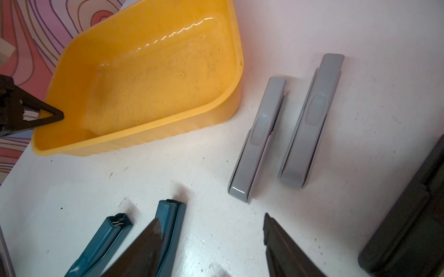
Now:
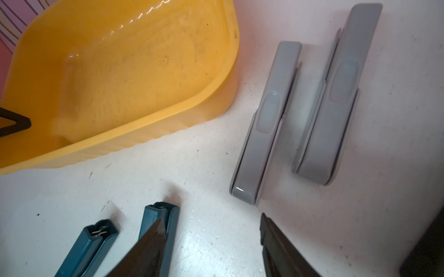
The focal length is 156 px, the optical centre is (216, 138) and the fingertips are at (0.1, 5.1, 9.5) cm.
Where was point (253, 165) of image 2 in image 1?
[247, 170]
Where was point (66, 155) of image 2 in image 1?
[93, 145]
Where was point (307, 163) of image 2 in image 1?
[287, 170]
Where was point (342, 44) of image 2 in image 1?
[316, 82]
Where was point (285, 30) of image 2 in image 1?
[277, 65]
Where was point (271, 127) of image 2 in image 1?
[261, 141]
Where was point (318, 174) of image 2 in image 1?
[295, 179]
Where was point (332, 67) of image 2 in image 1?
[309, 97]
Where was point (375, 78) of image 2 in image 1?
[344, 107]
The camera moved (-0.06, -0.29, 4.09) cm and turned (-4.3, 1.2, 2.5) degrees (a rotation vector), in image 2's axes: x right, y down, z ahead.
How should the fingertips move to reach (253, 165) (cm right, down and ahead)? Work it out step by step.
Match in image 1: (247, 170)
Lens distortion: small
Without the rotation = (247, 170) rotated by (4.3, -1.2, -2.5) degrees = (244, 157)
Disparity in x = 244 − 253 = -9 px, too small to triangulate
Depth by eye ≈ 13.2 cm
Right of the camera = (x − centre x) × depth / focal length = (253 − 216) × 13.2 / 156 = 3.1 cm
Down from the camera = (y − centre y) × depth / focal length = (165 − 138) × 13.2 / 156 = 2.3 cm
Offset = (right, down, depth) − fingertips = (3.1, 2.3, 13.2) − (0.1, 5.1, 9.5) = (3.0, -2.8, 3.7) cm
Between the fingers? no
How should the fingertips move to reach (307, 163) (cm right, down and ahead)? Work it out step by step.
Match in image 1: (287, 170)
Lens distortion: small
Without the rotation = (287, 170) rotated by (4.3, -1.2, -2.5) degrees = (283, 155)
Disparity in x = 283 − 307 = -24 px
Pixels from centre = 283 − 216 = 67 px
Depth = (focal length × move right − pixels from centre × move ahead) / disparity = (156 × (-0.06) − 67 × 4.09) / (-24) = (-9.36 − 274.03) / (-24) = -283.39 / (-24) = 11.8 cm
Right of the camera = (x − centre x) × depth / focal length = (307 − 216) × 11.8 / 156 = 6.9 cm
Down from the camera = (y − centre y) × depth / focal length = (163 − 138) × 11.8 / 156 = 1.9 cm
Offset = (right, down, depth) − fingertips = (6.9, 1.9, 11.8) − (0.1, 5.1, 9.5) = (6.8, -3.2, 2.3) cm
Between the fingers? no
